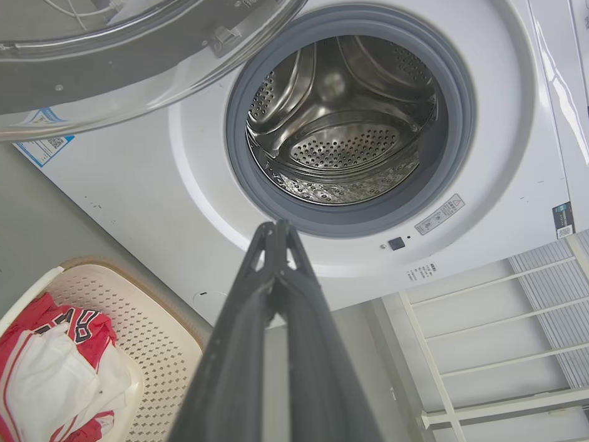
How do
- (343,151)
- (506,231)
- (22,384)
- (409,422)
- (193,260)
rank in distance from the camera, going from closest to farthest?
(22,384) → (506,231) → (193,260) → (343,151) → (409,422)

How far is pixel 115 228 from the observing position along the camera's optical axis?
554 mm

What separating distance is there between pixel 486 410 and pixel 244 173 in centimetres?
188.1

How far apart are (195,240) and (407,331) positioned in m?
1.765

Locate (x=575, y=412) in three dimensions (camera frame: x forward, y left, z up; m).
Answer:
(1.440, -1.325, -0.903)

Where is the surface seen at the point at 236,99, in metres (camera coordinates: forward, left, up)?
(0.416, 0.081, 0.168)

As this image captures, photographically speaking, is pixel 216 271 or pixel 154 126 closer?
pixel 154 126

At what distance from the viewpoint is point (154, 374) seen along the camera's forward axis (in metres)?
0.528

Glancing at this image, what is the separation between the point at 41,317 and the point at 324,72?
72.1 centimetres

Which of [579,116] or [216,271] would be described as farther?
[216,271]

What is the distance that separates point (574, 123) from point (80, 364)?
0.723 m

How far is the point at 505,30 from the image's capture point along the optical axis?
0.339m

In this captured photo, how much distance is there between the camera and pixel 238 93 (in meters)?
0.411

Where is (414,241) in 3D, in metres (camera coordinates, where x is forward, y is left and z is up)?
(0.531, -0.203, -0.036)

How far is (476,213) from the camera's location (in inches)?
18.94

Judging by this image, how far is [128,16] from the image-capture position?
8.74 inches

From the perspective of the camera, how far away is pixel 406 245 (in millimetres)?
536

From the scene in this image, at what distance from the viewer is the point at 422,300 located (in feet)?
6.234

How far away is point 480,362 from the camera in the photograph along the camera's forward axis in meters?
1.689

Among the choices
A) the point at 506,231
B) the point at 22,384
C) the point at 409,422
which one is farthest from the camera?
the point at 409,422

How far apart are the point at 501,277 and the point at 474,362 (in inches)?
19.25

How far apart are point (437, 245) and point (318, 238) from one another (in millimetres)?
197
